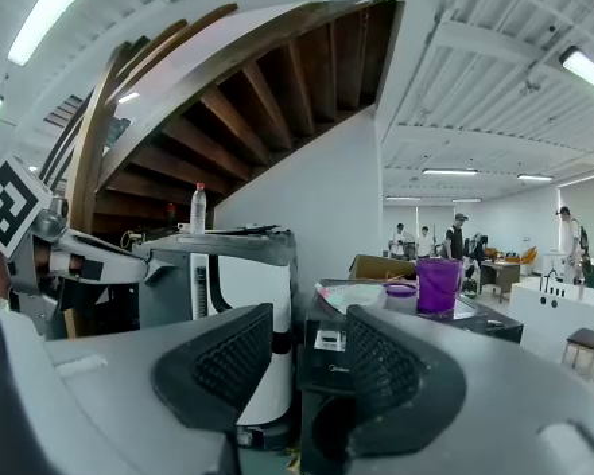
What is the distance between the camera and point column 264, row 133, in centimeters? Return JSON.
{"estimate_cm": 158.7}

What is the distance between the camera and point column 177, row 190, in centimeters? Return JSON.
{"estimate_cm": 169.9}

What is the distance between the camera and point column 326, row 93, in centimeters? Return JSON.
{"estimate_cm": 140.5}

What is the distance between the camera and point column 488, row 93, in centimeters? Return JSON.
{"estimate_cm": 131.6}

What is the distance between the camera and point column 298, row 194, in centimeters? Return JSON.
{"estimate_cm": 198.4}

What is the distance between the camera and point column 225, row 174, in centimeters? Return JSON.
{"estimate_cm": 184.7}

